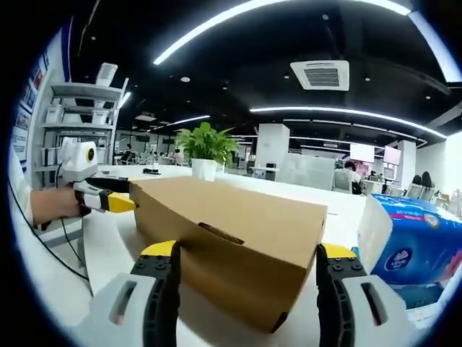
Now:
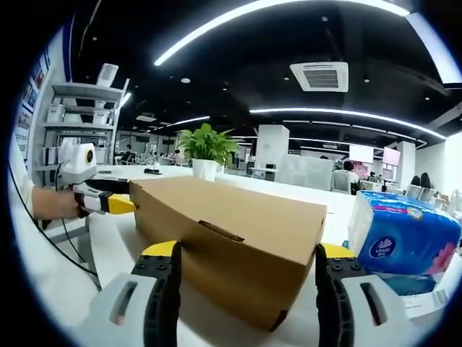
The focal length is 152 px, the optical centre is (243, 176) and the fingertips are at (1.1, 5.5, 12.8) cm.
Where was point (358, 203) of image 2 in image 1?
[370, 208]
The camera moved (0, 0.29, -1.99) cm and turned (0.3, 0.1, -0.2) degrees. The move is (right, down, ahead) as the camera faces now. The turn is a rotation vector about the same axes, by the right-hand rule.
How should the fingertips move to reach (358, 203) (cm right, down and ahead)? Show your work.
Same point in image 1: (370, 208)
Lens distortion: too large to triangulate
Depth by eye ≈ 13.3 cm
Right of the camera ≈ 12.9 cm
Down from the camera ≈ 3.0 cm
From the fingertips = (right, down, depth) - fingertips = (12.9, 3.0, 13.3) - (1.1, 5.5, 12.8) = (11.8, -2.5, 0.5) cm
Is that point where the fingertips would close? no
